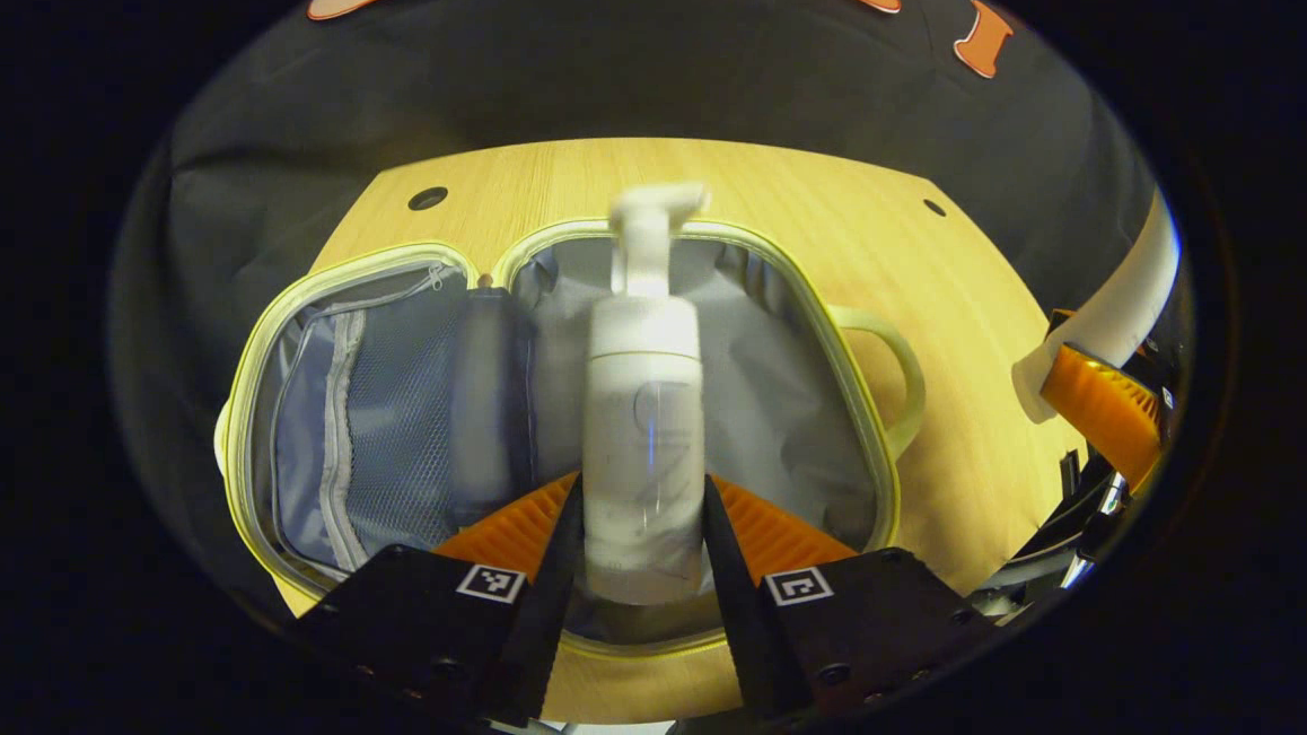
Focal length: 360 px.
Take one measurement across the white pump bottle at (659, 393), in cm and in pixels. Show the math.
Physical size ≈ 4.1 cm
Endpoints: (586, 393), (700, 394)
Apparent size = √((700 - 586)² + (394 - 393)²) = 114 px
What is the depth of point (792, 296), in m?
0.251
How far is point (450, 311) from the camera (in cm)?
23.7
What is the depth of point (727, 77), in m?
0.382
